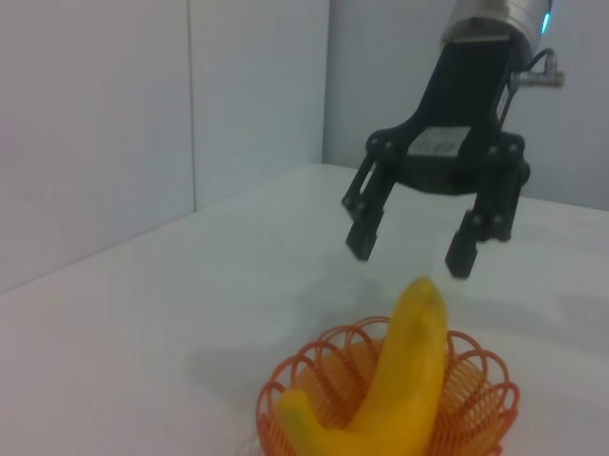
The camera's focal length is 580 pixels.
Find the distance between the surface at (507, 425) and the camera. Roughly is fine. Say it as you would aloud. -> thirty-four centimetres
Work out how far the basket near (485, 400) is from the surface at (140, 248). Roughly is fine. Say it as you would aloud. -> forty-two centimetres
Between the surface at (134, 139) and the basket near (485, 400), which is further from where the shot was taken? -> the surface at (134, 139)
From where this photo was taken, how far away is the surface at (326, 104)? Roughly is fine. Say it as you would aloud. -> one hundred two centimetres
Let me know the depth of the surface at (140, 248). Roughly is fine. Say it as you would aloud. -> sixty-five centimetres
